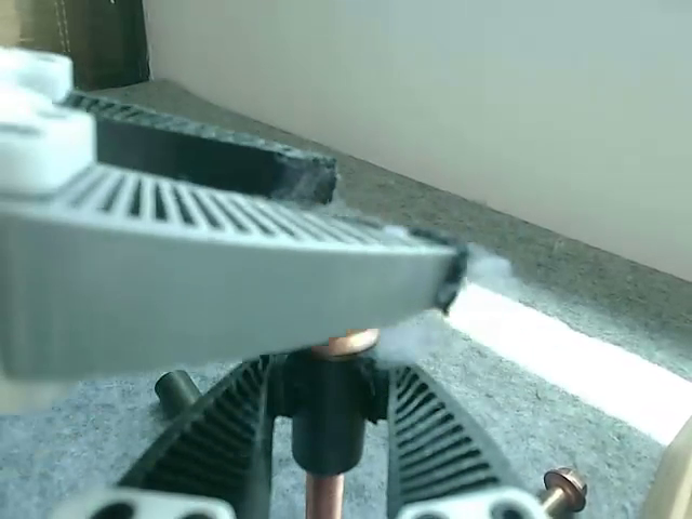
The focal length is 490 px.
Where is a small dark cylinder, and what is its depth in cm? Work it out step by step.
Location: (174, 386)
Edges: (160, 402), (191, 381)
Apparent span = √((191 − 160)² + (402 − 381)²) = 37 px
True span ≈ 1.8 cm
Distance from the camera = focal length × true span / apparent span = 490 × 1.8 / 37 = 23.8 cm
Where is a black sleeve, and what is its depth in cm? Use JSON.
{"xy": [323, 416], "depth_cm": 11.4}
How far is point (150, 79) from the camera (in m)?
0.715
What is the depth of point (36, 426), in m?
0.235
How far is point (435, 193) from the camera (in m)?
0.503
